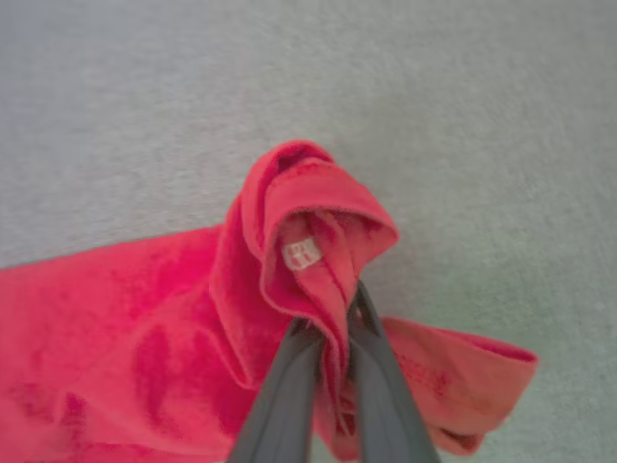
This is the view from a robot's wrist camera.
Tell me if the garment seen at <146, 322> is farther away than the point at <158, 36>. No.
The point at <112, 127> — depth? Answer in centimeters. 19.4 centimeters.
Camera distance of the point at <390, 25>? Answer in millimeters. 187 millimeters.
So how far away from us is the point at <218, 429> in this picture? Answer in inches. 5.4 inches.
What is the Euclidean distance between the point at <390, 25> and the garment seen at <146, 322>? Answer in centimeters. 21.5 centimeters.
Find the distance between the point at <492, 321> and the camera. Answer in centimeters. 14.6 centimeters.
